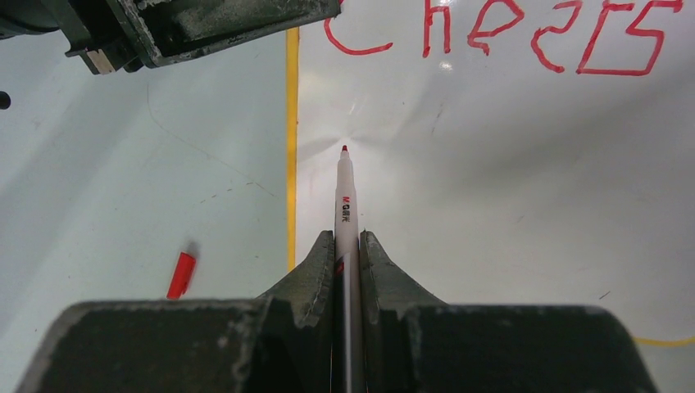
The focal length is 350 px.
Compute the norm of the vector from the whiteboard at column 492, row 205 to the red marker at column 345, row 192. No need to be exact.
About 11cm, straight-line.
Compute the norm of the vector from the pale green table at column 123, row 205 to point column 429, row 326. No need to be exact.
About 36cm, straight-line.
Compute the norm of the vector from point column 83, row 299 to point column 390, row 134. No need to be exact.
About 31cm, straight-line.
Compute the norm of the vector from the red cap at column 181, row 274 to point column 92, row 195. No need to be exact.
About 12cm, straight-line.
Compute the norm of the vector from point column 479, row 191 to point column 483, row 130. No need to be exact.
About 4cm, straight-line.
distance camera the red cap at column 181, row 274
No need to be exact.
About 31cm.
